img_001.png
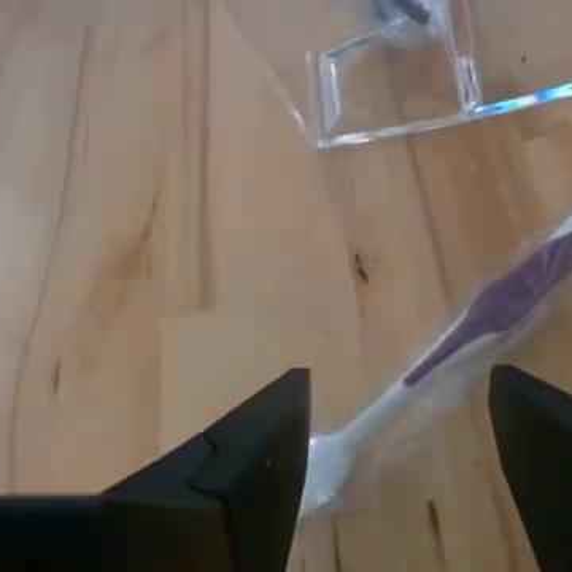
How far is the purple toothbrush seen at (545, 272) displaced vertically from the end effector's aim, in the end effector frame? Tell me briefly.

Shift 11 mm up to line up.

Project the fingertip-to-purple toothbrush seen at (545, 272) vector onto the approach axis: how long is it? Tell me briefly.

About 40 mm, forward only.

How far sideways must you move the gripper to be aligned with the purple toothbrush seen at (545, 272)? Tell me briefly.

For the purple toothbrush seen at (545, 272): 42 mm right.

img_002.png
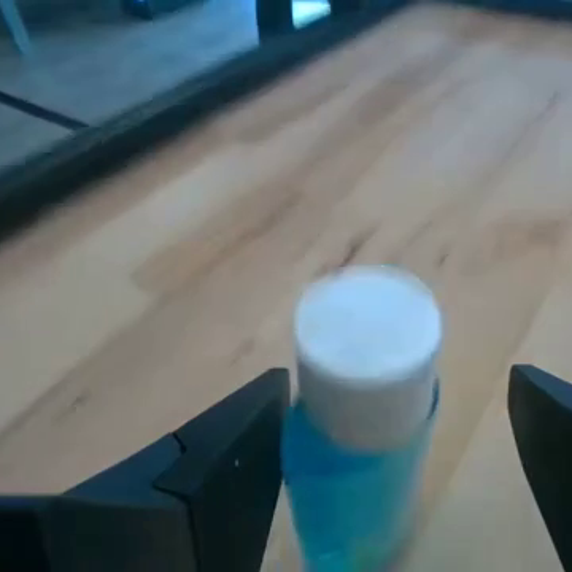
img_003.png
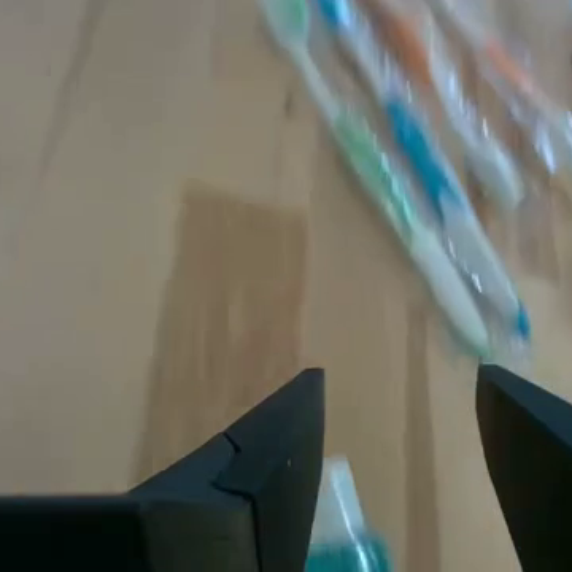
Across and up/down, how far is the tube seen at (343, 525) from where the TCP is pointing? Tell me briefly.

The move is 15 mm left and 58 mm down.

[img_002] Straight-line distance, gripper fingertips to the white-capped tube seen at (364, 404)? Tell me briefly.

I'd put it at 37 mm.

